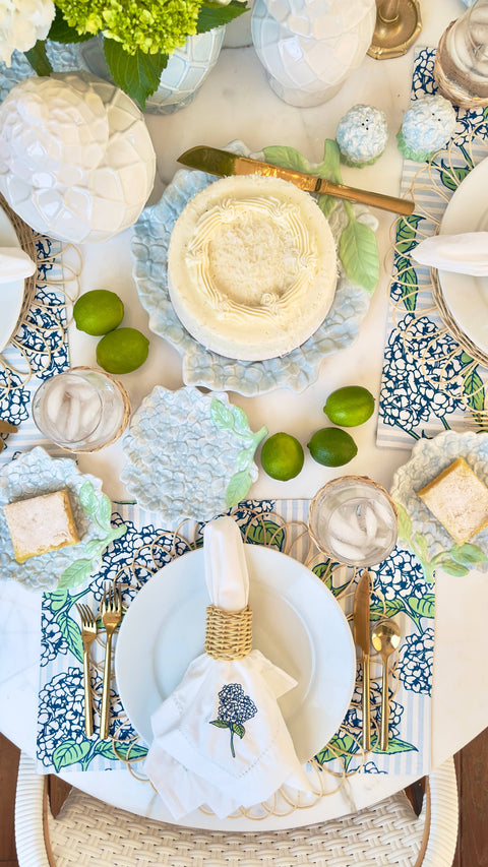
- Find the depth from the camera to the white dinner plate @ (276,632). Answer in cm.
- 106.3 centimeters
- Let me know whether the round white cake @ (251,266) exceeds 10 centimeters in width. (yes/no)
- Yes
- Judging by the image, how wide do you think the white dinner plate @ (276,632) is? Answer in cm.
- 28.2 centimeters
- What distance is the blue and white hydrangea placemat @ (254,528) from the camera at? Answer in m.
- 1.068 meters
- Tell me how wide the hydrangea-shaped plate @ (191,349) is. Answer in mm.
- 285 millimeters
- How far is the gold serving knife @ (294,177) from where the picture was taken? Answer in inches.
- 40.0 inches
